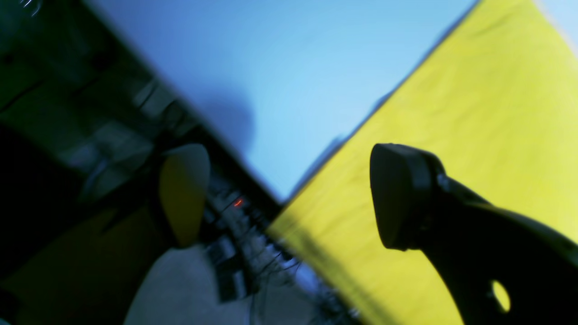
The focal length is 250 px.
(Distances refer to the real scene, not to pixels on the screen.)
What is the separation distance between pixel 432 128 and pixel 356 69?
94 millimetres

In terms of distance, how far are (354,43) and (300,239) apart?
20.0 cm

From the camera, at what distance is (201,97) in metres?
0.230

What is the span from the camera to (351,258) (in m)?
0.207

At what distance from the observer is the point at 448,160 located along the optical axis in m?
0.232

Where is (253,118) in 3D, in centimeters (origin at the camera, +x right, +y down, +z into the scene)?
(-3.8, -4.3, 22.9)

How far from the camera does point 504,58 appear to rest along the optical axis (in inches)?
10.15

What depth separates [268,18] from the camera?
250mm

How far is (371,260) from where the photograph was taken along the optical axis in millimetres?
208

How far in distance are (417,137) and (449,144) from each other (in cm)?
3.2

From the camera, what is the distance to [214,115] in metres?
0.227

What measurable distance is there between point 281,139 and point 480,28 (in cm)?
25.2

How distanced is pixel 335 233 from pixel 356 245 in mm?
21

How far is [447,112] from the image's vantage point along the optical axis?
0.787ft

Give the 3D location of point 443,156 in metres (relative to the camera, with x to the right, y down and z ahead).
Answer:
(0.142, -0.008, 0.232)

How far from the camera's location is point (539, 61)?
0.261m

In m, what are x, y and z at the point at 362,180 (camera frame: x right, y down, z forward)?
(0.062, 0.014, 0.221)

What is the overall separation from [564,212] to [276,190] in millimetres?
276
